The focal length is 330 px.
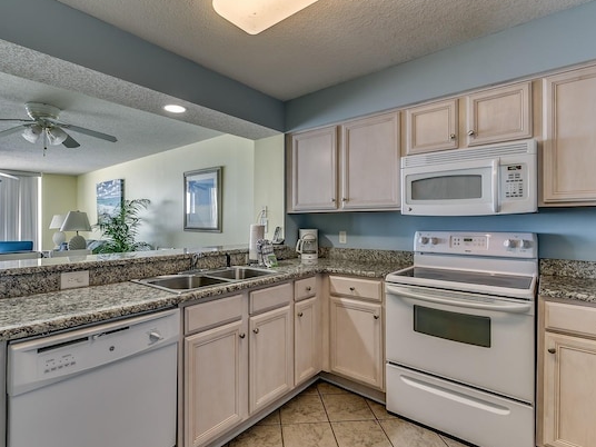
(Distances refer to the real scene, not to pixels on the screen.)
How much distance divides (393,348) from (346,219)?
123 cm

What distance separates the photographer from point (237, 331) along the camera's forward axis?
71.7 inches

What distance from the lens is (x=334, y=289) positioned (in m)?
2.45

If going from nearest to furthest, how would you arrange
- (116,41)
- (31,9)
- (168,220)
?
1. (31,9)
2. (116,41)
3. (168,220)

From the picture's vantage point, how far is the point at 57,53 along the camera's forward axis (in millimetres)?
1540

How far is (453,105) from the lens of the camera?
7.16ft

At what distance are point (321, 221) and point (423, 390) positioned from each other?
1633 millimetres

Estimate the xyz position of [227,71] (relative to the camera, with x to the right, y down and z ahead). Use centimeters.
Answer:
(-53, -112, 238)

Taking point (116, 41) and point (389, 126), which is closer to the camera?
point (116, 41)

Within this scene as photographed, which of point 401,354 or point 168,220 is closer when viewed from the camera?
point 401,354

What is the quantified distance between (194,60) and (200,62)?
50mm

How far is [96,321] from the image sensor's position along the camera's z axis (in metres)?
1.23

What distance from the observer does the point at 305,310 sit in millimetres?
2327

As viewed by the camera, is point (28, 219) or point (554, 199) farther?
point (28, 219)

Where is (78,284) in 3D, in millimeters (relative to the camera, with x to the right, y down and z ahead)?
(-1160, 320, 1662)

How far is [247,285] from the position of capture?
73.3 inches

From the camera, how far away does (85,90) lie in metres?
1.92

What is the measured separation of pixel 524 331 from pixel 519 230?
30.1 inches

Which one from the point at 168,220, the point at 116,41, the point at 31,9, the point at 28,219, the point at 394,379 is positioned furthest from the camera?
the point at 28,219

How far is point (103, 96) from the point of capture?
6.63 ft

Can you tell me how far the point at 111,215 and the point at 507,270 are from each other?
6.28 meters

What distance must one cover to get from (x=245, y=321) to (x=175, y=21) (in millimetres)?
1732

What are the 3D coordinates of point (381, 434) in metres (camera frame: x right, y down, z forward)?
(0.49, 1.24, 1.95)
